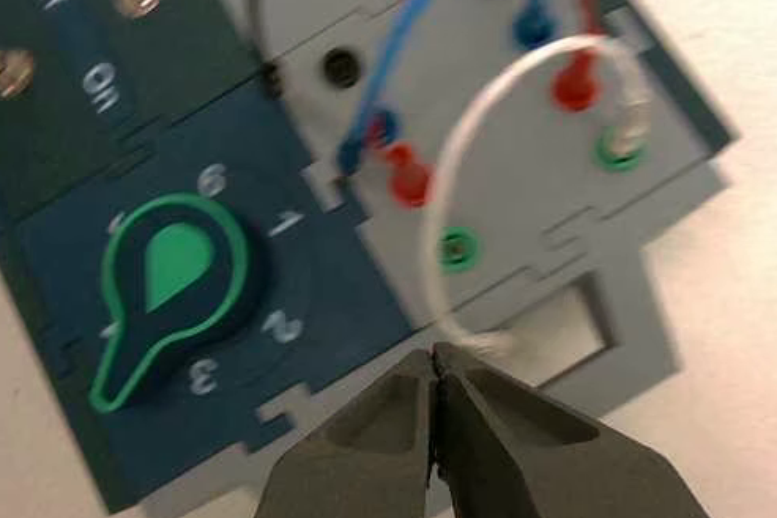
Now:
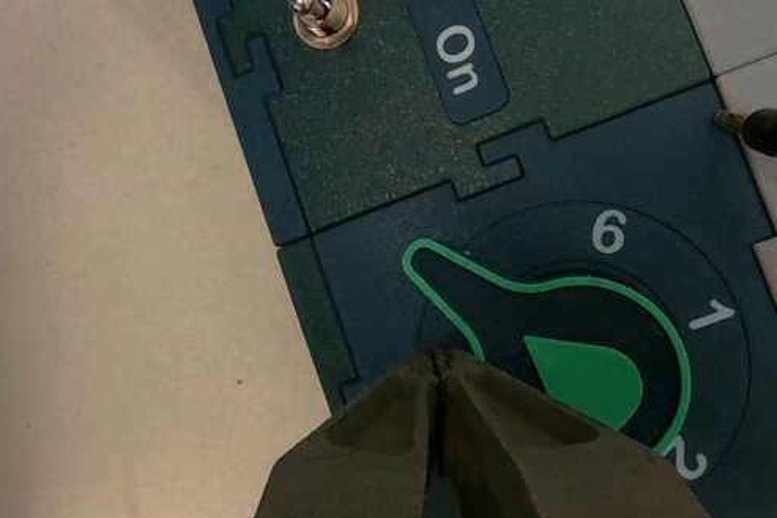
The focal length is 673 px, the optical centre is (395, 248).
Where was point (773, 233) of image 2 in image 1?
[313, 159]
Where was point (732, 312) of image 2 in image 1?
[296, 219]
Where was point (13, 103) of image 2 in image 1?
out of view
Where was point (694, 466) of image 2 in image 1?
[289, 330]
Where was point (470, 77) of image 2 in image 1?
[110, 98]
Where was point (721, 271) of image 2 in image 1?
[285, 192]
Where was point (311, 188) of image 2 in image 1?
[9, 193]
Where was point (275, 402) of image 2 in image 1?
[47, 405]
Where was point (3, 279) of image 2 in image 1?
out of view
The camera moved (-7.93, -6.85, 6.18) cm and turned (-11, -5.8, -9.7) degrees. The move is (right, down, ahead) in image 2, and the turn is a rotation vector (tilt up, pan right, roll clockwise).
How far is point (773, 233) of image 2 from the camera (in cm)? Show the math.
In image 1: (313, 159)
Lens distortion: small
With the camera's turn undone = (313, 159) rotated by (11, 5.8, 9.7) degrees = (407, 16)
Disparity in x = 407 - 773 = -366 px
Pixels from centre = 407 - 395 = 12 px
Depth = (focal length * move right - pixels from centre * move ahead) / disparity = (673 * (-7.93) - 12 * 6.18) / (-366) = (-5336.89 - 74.16) / (-366) = -5411.05 / (-366) = 14.8 cm
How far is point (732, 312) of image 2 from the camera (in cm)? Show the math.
In image 1: (296, 219)
Lens distortion: small
With the camera's turn undone = (296, 219) rotated by (11, 5.8, 9.7) degrees = (380, 77)
Disparity in x = 380 - 732 = -352 px
Pixels from centre = 380 - 395 = -15 px
Depth = (focal length * move right - pixels from centre * move ahead) / disparity = (673 * (-7.93) - (-15) * 6.18) / (-352) = (-5336.89 - (-92.7)) / (-352) = -5244.19 / (-352) = 14.9 cm
